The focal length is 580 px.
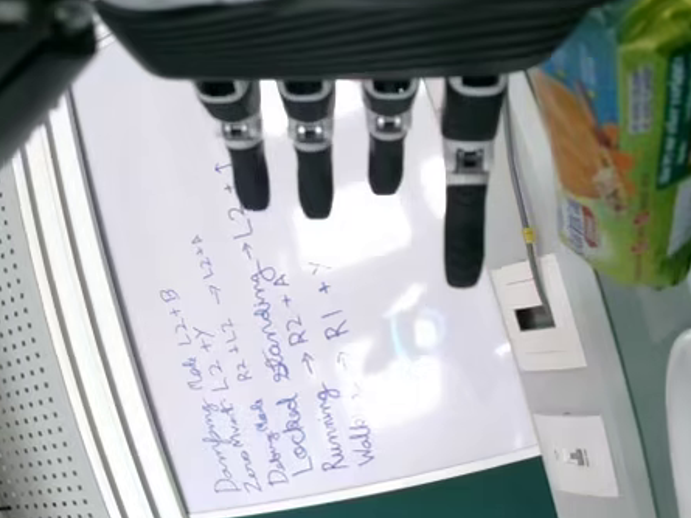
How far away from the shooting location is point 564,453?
553 mm

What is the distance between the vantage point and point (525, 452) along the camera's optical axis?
61.0cm

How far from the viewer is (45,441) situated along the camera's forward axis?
783 mm

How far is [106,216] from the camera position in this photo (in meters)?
0.724

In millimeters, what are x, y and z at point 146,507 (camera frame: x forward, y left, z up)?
(737, 270, -344)

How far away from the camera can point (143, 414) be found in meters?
0.725

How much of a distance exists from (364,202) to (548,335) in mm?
243

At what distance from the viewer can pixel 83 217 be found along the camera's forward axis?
0.729 metres

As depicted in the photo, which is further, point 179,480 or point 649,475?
point 179,480

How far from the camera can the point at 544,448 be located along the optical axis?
57.9 cm

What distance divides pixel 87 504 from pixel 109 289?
0.335 m

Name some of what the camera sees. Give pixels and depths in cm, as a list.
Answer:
- whiteboard (443, 402): 63.2 cm

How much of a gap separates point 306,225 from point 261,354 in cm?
16.3

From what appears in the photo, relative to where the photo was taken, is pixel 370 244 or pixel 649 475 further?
pixel 370 244

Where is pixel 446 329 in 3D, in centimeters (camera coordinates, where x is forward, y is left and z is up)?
(62.4, -10.9, -7.7)

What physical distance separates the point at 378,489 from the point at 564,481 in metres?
0.215

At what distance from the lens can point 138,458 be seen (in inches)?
28.90

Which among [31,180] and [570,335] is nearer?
[570,335]
